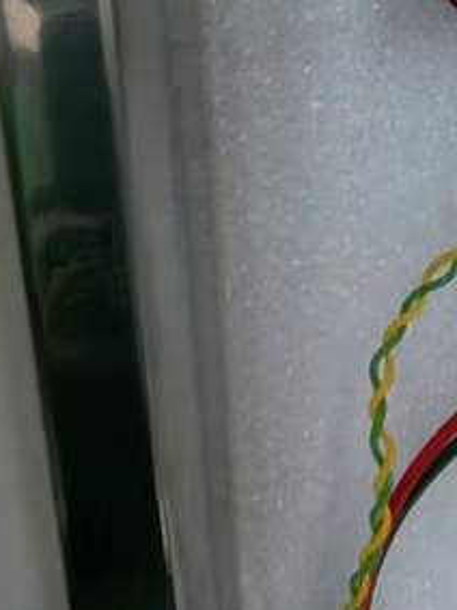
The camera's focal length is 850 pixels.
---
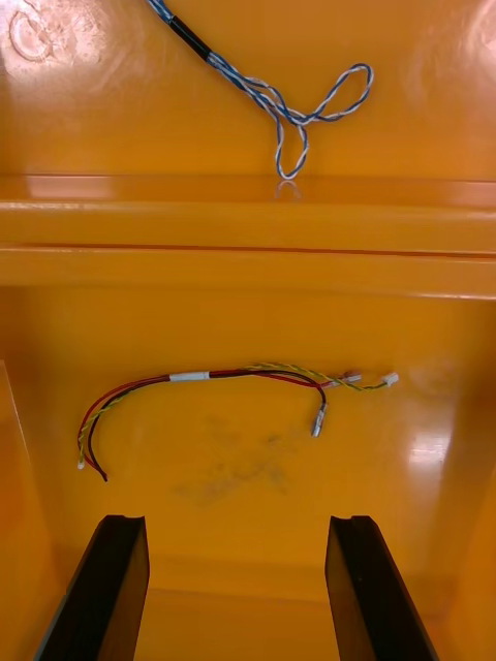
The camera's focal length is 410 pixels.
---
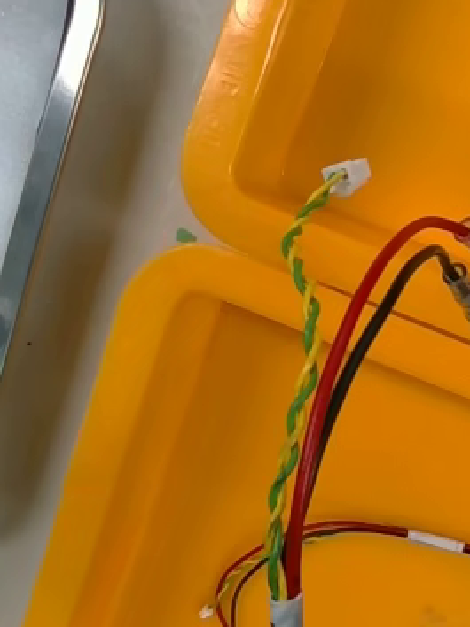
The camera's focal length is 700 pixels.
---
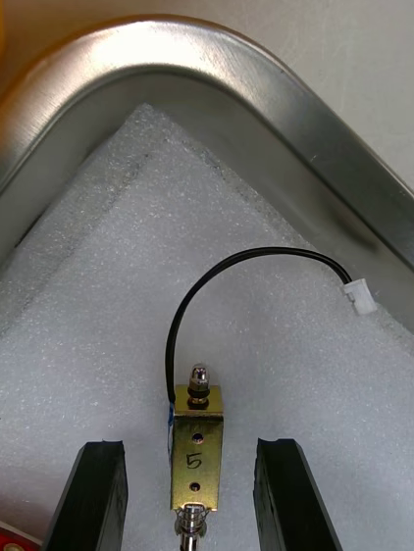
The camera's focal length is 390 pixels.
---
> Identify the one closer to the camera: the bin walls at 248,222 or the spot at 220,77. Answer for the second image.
The bin walls at 248,222.
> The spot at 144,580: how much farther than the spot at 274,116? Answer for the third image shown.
2.9 inches.
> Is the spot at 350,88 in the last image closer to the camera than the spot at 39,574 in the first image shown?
Yes.
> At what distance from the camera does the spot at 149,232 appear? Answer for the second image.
5.5 inches.
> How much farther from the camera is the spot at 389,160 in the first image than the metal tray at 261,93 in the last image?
1.3 inches.
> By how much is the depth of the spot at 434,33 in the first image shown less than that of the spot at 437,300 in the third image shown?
3.8 inches.
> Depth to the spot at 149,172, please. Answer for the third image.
11.1 inches.
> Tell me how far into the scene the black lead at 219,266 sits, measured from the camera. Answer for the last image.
4.3 inches.
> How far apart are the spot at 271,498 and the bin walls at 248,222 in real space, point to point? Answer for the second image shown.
7.8 inches.
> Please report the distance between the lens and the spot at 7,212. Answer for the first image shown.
4.4 inches.
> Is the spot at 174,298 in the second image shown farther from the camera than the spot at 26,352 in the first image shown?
Yes.
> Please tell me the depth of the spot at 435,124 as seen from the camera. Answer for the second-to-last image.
10.0 inches.
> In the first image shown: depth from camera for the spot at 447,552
5.0 inches.
